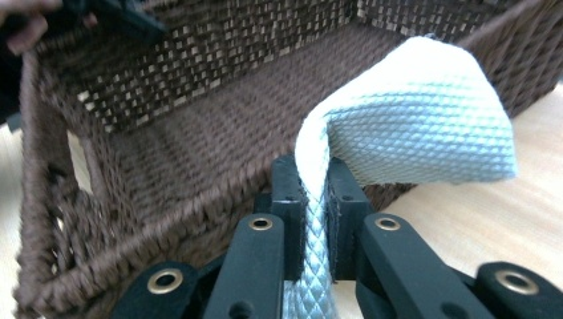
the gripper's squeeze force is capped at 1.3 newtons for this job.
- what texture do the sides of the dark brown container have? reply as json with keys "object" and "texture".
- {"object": "dark brown container", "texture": "woven"}
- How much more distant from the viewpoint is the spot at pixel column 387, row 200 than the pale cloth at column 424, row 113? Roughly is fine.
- roughly 12 cm
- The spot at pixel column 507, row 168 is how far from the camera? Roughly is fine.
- roughly 9 cm
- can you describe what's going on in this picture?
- a black gripper is pinching a pale blue cloth, with part of it flopping over to the right. behind it is a dark brown basket sitting on a light surface. there's also something dark and blurry at the top left.
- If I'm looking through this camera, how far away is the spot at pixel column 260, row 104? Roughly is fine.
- roughly 32 cm
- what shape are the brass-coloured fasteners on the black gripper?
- round, like small rings
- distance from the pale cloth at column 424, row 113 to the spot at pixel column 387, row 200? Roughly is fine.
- roughly 13 cm
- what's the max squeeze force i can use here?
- 1.3 newtons
